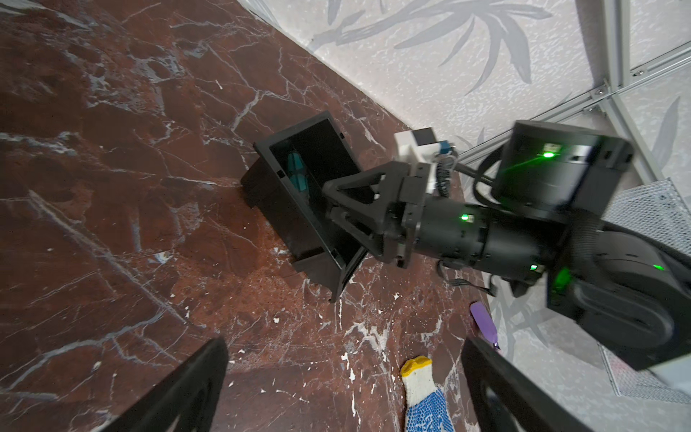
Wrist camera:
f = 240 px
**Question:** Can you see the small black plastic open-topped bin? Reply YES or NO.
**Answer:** YES

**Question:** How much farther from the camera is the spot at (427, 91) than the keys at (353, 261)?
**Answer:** I can't find the keys in this picture.

